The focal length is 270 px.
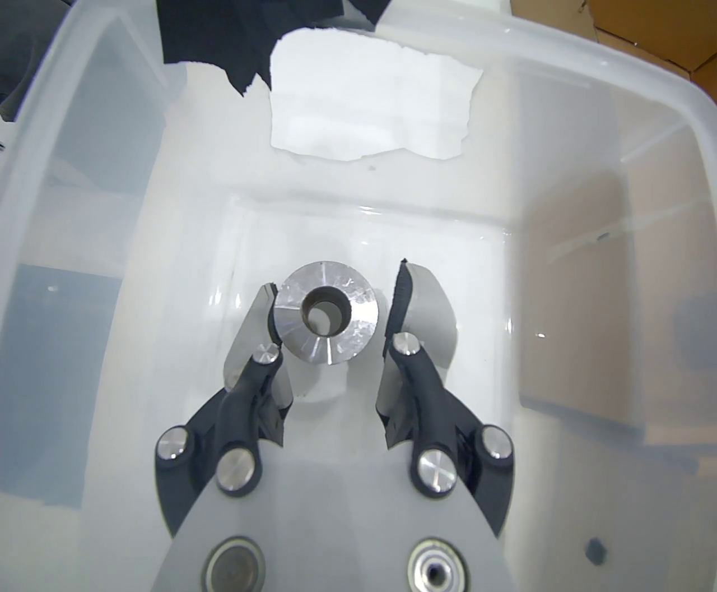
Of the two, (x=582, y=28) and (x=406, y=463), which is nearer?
(x=406, y=463)

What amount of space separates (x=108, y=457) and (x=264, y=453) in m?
0.132

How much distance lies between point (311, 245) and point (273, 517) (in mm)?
125

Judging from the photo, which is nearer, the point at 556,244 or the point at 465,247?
the point at 556,244

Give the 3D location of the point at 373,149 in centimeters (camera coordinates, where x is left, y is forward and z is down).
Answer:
(-1.1, 11.6, -5.9)

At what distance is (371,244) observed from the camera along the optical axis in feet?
0.516

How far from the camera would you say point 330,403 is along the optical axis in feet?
0.463

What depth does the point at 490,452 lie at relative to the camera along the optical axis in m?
0.065

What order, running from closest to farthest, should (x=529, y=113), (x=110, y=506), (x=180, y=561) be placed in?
1. (x=180, y=561)
2. (x=529, y=113)
3. (x=110, y=506)

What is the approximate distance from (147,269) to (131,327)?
0.104 ft

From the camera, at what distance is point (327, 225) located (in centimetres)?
15.7

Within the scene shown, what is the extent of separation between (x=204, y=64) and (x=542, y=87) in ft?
0.358

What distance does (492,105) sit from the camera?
0.088m

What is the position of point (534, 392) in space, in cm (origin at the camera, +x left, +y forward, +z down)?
(-9.7, 13.4, 5.6)

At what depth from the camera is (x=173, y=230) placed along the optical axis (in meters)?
0.148

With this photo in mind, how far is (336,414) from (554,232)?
148 millimetres

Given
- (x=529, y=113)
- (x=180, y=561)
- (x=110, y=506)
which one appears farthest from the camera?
(x=110, y=506)

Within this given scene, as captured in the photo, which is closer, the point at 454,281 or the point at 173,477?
the point at 173,477

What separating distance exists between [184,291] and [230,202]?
56mm

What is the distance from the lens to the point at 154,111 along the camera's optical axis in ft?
0.301

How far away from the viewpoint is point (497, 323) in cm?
15.5

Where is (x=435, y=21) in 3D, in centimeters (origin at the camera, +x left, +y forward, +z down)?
(-2.4, 6.8, -7.1)

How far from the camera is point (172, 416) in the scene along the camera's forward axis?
0.133m
